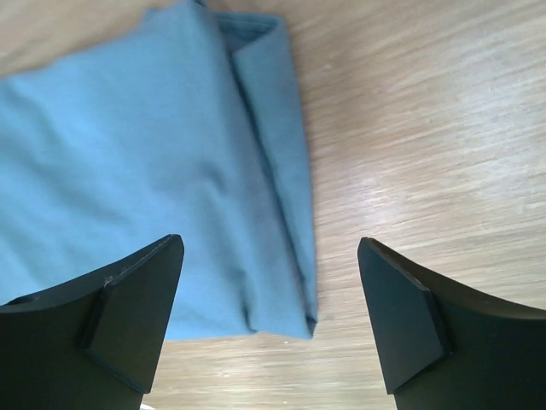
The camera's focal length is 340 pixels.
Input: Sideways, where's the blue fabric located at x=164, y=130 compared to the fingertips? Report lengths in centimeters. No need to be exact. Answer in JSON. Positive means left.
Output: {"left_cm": 7}
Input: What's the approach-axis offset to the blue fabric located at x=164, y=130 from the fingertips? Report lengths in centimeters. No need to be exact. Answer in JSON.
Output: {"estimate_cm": 9}
